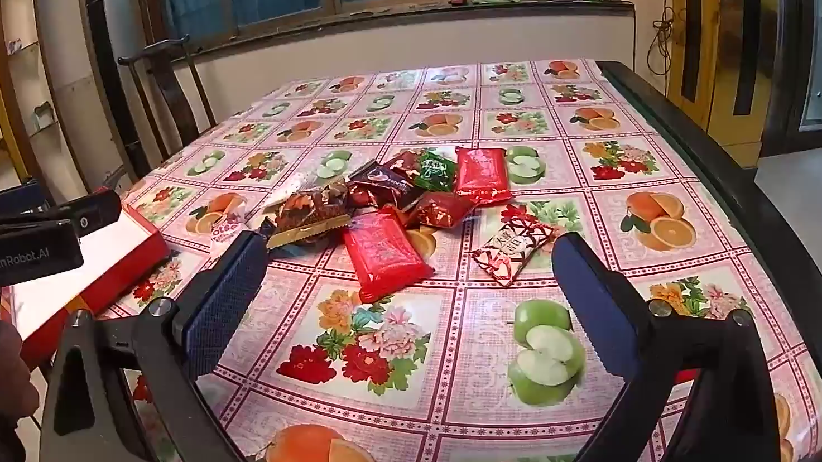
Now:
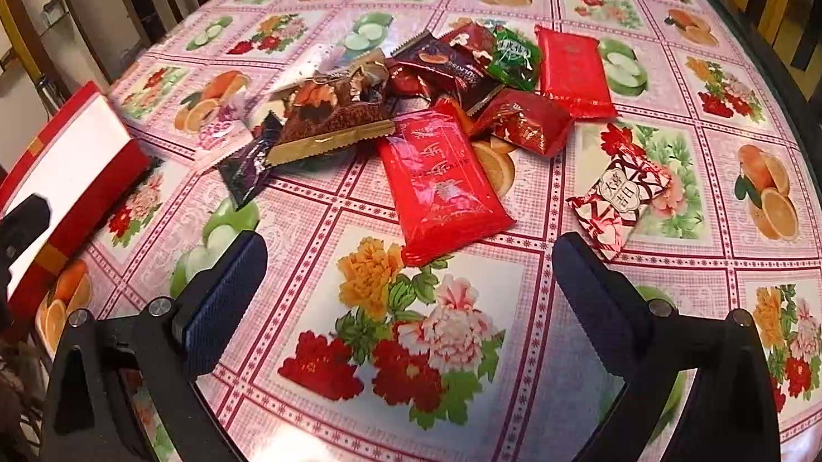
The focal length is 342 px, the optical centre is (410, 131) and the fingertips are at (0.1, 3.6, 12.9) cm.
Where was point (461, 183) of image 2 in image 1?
[397, 250]
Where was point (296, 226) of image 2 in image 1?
[288, 287]
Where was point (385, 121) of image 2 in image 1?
[346, 215]
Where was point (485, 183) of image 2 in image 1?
[414, 251]
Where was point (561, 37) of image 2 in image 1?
[474, 152]
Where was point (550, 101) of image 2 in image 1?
[459, 196]
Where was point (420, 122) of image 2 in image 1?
[370, 218]
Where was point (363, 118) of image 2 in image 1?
[330, 214]
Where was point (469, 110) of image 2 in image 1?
[403, 209]
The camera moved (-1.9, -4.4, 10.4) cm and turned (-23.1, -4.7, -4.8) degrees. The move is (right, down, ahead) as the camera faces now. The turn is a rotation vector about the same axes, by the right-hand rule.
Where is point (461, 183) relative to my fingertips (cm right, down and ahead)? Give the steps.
In image 1: (397, 250)
Lens distortion: too large to triangulate
Depth by eye ≈ 18.0 cm
Right of the camera = (x − centre x) × depth ÷ focal length = (461 − 410) × 18.0 ÷ 342 = 2.7 cm
Down from the camera = (y − centre y) × depth ÷ focal length = (183 − 131) × 18.0 ÷ 342 = 2.7 cm
From the fingertips = (right, down, depth) − fingertips = (2.7, 2.7, 18.0) − (0.1, 3.6, 12.9) = (2.6, -0.9, 5.1) cm
If I closed now, would that point be between the fingertips? no
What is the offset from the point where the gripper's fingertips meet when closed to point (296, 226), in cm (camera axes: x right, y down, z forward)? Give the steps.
In image 1: (288, 287)
Lens distortion: too large to triangulate
Depth by eye ≈ 18.6 cm
Right of the camera ≈ -6.6 cm
Down from the camera ≈ 5.5 cm
From the fingertips = (right, down, depth) − fingertips = (-6.6, 5.5, 18.6) − (0.1, 3.6, 12.9) = (-6.7, 1.9, 5.7) cm
If I closed now, would that point be between the fingertips? no
